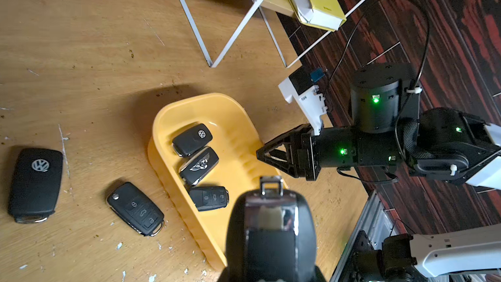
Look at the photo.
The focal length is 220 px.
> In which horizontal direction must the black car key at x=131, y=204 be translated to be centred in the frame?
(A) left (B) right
(B) right
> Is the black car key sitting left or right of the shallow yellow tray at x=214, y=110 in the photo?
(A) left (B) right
(A) left
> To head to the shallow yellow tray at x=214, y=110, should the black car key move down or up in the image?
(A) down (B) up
(B) up
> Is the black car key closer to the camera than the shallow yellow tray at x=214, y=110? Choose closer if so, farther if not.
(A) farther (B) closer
(B) closer
